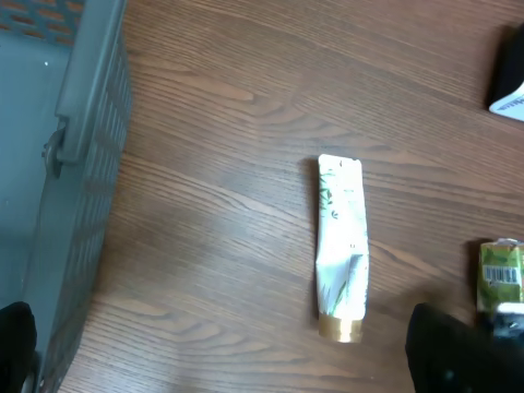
required lateral move for the gold cap:
right
the gold cap approach-axis distance ahead of gripper:
217 millimeters
